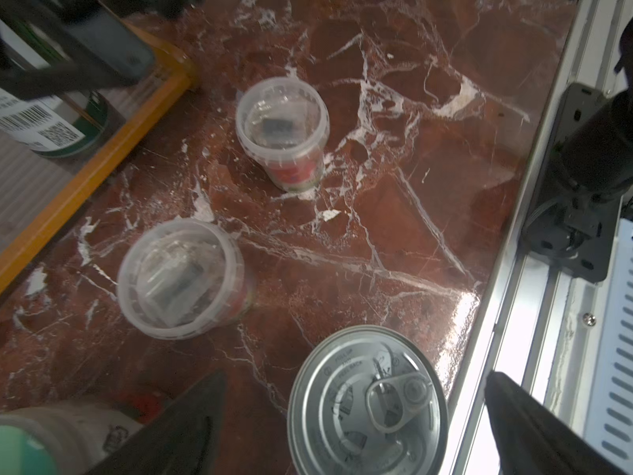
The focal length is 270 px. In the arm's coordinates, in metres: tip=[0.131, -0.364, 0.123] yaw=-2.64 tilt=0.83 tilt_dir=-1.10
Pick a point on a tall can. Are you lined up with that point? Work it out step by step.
Tall can: at (62, 126)
Going straight down, the gripper lands at: (350, 375)
Gap right in the image ≈ -0.236 m
Gap up in the image ≈ 0.171 m
Image right, in the arm's axes = (cos(yaw), sin(yaw)) = (cos(-2.64), sin(-2.64)) = (-0.877, -0.481)
Image up, in the arm's axes = (-sin(yaw), cos(yaw)) = (0.481, -0.877)
Move = gap right * image right + gap up * image up = -0.236 * (-0.877, -0.481) + 0.171 * (0.481, -0.877) = (0.289, -0.036) m
Target = tip + move = (0.131, -0.364) + (0.289, -0.036) = (0.420, -0.400) m
Distance to move = sqrt(0.289^2 + (-0.036)^2) = 0.291 m
Lined up (within 0.02 m)? 0.291 >= 0.02, so no
